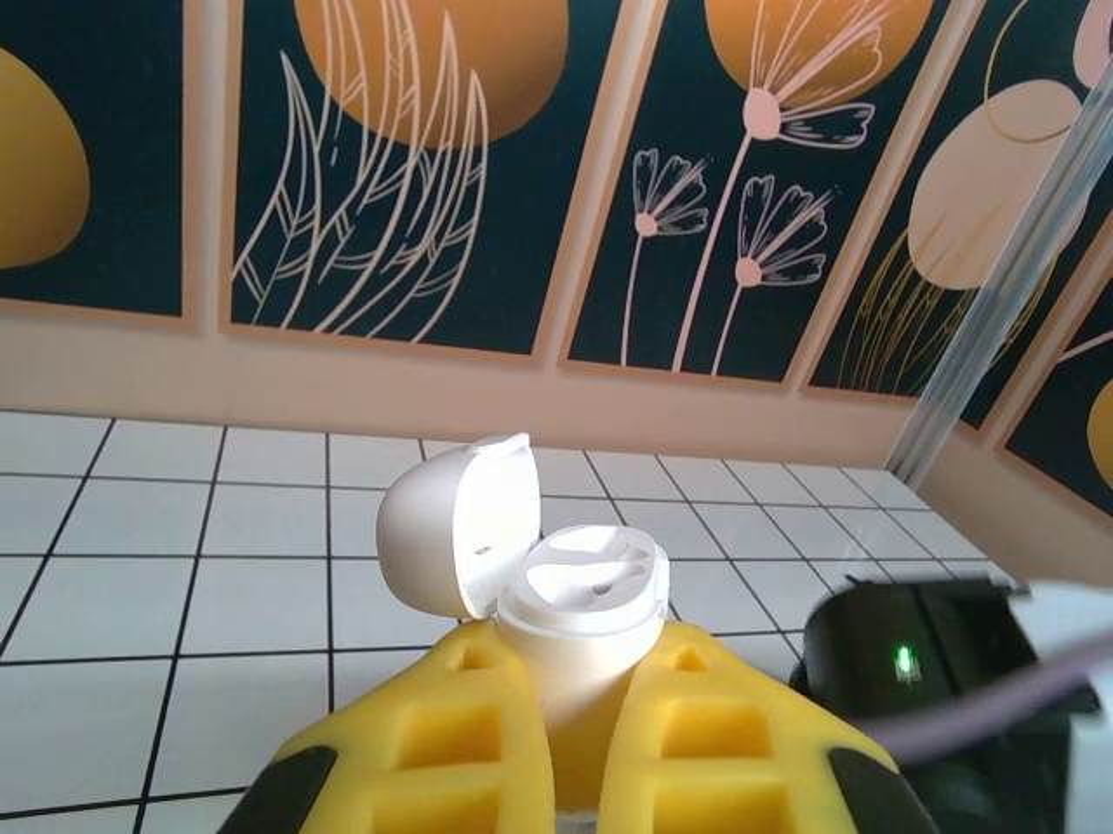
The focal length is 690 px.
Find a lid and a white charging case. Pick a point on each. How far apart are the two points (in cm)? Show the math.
Lid: at (456, 523), depth ≈ 8.4 cm
White charging case: at (581, 608), depth ≈ 8.3 cm
Offset in the image plane ≈ 1.8 cm
Depth offset = 8.4 - 8.3 = 0.1 cm
Straight-line distance = √(offset in the image plane² + depth offset²) = √(1.8² + 0.1²) = 1.8 cm
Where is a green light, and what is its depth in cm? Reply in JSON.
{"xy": [905, 662], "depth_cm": 21.1}
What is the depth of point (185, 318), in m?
0.642
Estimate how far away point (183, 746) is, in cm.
40.7
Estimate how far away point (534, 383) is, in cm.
78.8
